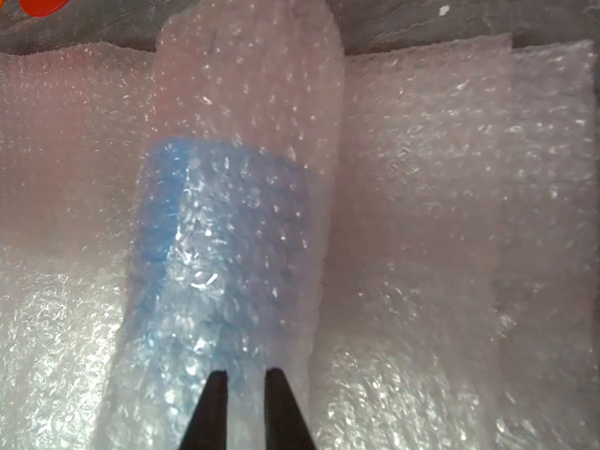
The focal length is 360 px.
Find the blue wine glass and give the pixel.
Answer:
(222, 221)

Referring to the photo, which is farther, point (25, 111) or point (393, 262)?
point (25, 111)

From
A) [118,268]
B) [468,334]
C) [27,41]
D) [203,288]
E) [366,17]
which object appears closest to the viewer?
[203,288]

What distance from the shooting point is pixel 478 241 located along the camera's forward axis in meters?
0.181

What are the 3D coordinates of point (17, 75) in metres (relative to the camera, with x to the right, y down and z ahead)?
(-0.223, -0.110, 0.241)

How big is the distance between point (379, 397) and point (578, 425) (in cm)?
7.6

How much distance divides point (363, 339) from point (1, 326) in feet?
0.761

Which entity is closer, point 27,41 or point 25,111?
point 25,111

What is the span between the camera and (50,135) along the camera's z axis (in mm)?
229

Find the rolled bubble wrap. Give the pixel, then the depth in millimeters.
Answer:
[250, 62], 131 millimeters

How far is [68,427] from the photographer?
20.0cm

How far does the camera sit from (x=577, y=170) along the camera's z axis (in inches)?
7.24

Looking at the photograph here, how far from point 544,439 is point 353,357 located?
79mm

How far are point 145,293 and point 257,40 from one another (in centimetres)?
10.0

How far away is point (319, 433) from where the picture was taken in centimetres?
19.5

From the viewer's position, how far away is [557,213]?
0.182 m

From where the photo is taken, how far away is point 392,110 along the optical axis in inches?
7.77

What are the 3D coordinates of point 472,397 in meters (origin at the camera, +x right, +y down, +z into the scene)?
(0.074, 0.070, 0.181)

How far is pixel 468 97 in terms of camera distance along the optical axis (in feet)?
0.633
